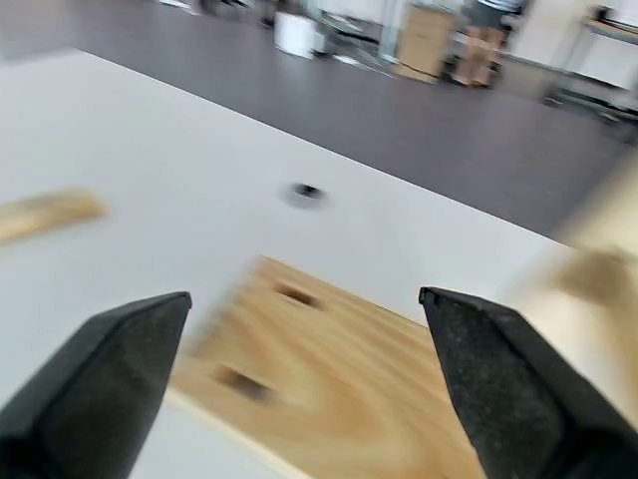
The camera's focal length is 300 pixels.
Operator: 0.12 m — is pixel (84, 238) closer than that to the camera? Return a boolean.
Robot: false
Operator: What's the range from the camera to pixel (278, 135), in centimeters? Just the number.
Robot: 45.2
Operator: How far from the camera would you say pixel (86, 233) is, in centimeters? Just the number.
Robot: 28.9
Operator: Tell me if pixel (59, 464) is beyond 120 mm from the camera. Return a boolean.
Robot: false
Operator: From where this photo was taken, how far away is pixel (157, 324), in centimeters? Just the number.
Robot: 8.1
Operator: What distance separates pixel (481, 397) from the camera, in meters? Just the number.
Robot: 0.069
